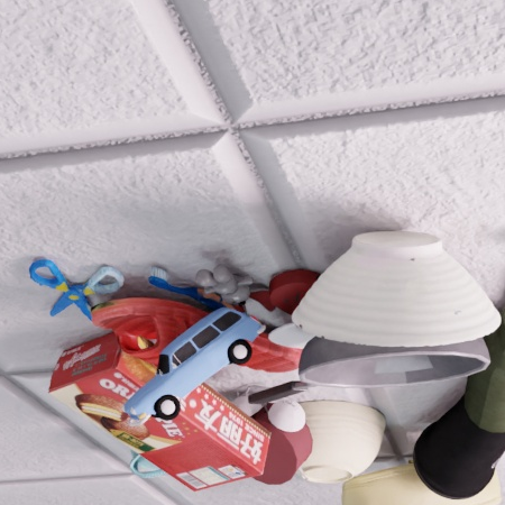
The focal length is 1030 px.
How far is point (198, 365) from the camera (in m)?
0.926
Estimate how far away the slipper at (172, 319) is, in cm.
104.3
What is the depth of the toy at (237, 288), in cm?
96.0
